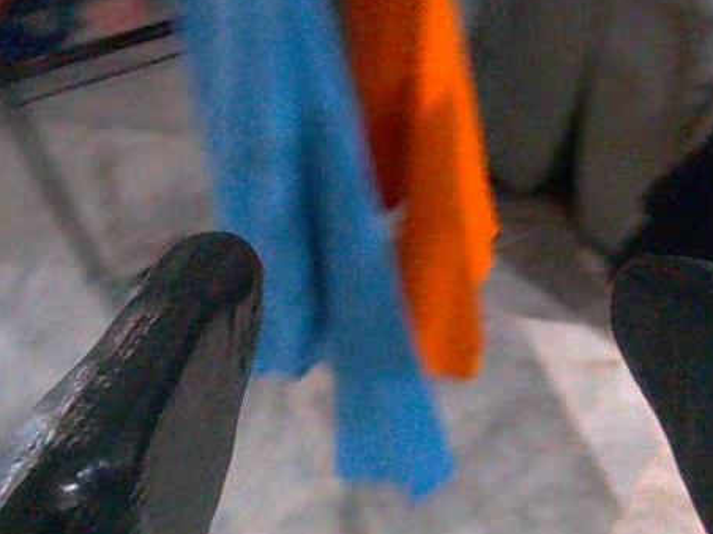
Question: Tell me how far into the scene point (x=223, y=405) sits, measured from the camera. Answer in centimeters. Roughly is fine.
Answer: About 8 centimeters

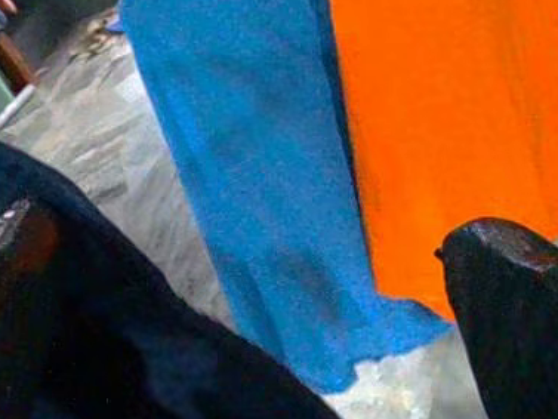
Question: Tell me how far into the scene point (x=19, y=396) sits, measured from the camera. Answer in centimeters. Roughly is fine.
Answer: About 8 centimeters

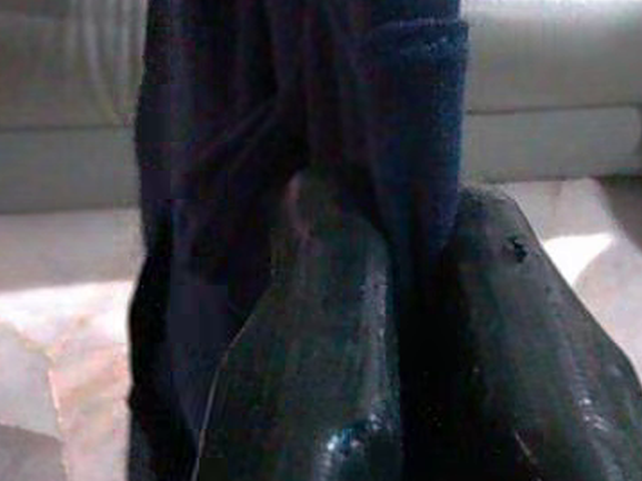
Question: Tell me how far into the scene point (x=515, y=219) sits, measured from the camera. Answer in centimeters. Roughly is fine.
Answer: About 8 centimeters

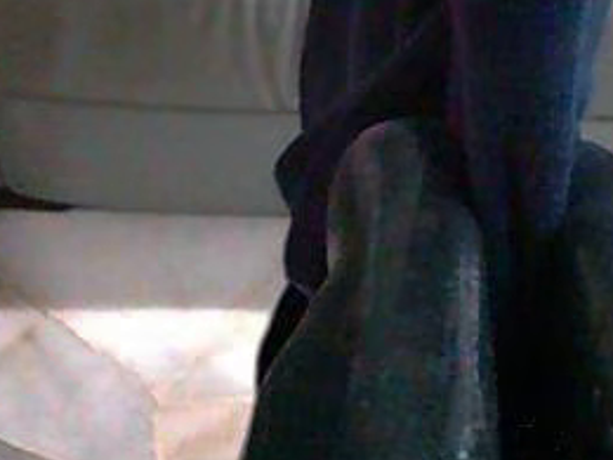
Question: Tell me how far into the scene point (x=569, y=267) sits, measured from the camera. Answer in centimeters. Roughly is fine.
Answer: About 7 centimeters

